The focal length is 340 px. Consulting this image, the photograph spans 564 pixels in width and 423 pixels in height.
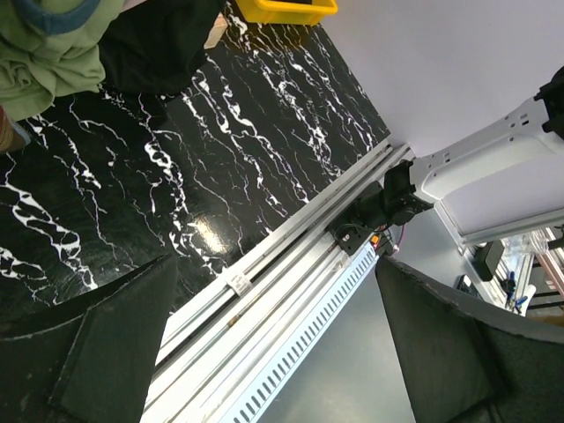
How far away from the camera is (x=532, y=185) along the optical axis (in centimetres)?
75.2

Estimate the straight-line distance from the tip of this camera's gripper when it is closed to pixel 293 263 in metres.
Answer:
0.402

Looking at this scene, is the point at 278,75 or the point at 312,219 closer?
the point at 312,219

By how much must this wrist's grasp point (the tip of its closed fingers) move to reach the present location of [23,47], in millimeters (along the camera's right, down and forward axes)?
(-222, -163, 143)

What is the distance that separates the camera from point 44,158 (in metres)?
0.385

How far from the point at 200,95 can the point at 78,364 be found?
525mm

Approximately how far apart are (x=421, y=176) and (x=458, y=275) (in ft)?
1.361

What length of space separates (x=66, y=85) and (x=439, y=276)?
765 mm

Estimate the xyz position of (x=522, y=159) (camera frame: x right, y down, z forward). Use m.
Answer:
(0.305, -0.070, 0.434)

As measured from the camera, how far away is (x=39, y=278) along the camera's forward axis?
0.348 m

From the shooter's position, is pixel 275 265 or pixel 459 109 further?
pixel 459 109

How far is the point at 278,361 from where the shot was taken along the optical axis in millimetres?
475

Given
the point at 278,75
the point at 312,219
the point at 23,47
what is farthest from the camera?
the point at 278,75

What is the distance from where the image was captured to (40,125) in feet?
1.290

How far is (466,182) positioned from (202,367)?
43.9 cm

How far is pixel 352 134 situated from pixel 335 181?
0.493ft

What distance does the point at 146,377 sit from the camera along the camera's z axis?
0.115 metres

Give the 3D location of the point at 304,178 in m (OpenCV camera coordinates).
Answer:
(0.038, -0.066, 0.621)

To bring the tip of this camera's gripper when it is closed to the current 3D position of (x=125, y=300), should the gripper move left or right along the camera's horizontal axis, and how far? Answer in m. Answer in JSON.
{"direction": "left", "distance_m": 0.043}

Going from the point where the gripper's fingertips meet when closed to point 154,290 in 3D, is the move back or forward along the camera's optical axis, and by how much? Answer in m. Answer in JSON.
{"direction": "back", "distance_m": 0.029}

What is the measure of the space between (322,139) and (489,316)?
0.632 meters

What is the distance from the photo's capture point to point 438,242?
0.815 metres

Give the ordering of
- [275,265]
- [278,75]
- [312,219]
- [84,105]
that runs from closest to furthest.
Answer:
1. [84,105]
2. [275,265]
3. [312,219]
4. [278,75]

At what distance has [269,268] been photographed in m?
0.519

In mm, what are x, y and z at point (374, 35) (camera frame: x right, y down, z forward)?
(210, -411, 781)

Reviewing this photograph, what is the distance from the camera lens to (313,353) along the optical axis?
1.679 ft
